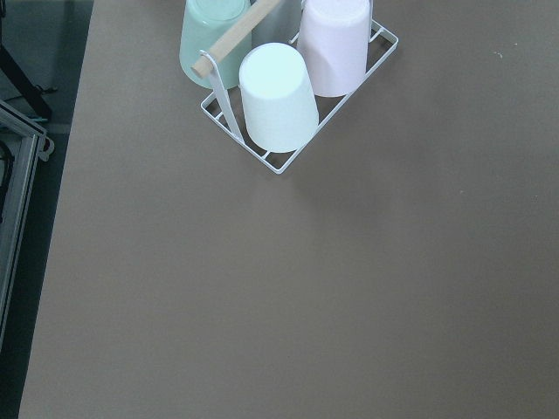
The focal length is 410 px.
So how far away from us is the cup rack located at (231,116) in this picture? Tell me briefly.
16.8 in.

What's the distance from my viewpoint to pixel (469,269)? Tell me briefly.
Estimated at 17.7 in.

What's the distance from my viewpoint to pixel (95,85)? Answer in a sentence.
It's roughly 20.8 in from the lens.

i need the depth for pixel (418,187)
Tell me briefly.
18.7 in.

